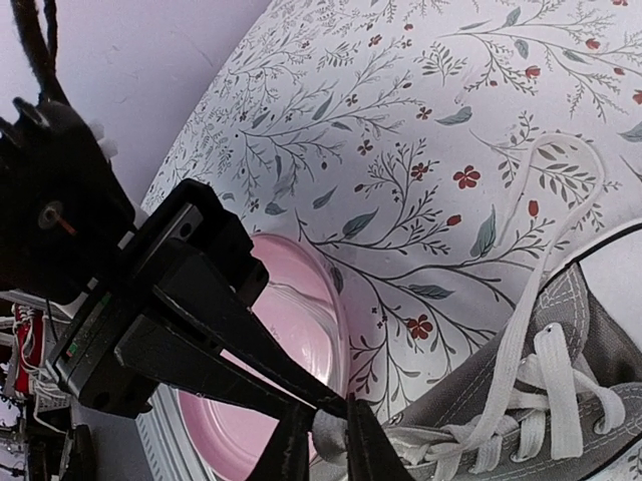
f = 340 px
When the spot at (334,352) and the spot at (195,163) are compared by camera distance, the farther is the spot at (195,163).
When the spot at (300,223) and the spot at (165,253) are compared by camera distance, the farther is the spot at (300,223).
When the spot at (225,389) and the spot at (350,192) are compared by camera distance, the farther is the spot at (350,192).
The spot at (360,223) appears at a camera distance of 242 mm.
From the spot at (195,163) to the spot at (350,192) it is 326 mm.
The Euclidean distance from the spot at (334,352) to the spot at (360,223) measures 93 mm.
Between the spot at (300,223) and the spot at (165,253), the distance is 174 mm.
